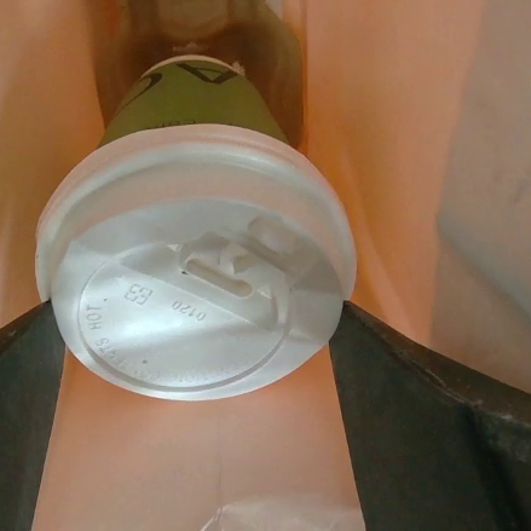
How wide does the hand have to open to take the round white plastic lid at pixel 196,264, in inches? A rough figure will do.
3 in.

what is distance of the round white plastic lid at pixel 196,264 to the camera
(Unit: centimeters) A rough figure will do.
13 cm.

